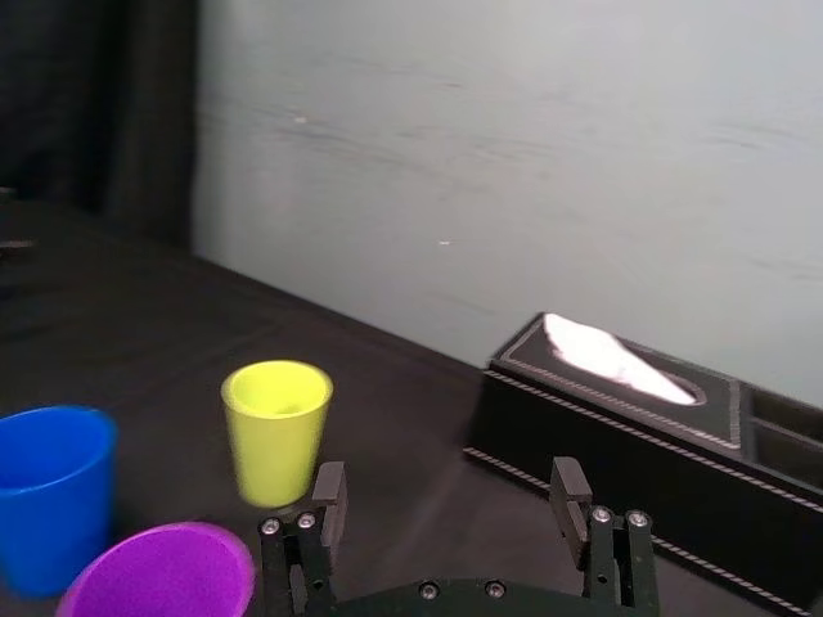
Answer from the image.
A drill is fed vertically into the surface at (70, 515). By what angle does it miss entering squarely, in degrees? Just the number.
82
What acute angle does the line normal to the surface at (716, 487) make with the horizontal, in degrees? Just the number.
1
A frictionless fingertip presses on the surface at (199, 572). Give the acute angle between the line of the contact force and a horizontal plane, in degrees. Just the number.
10
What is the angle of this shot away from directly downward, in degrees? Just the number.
66
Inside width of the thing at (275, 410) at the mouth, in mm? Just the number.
57
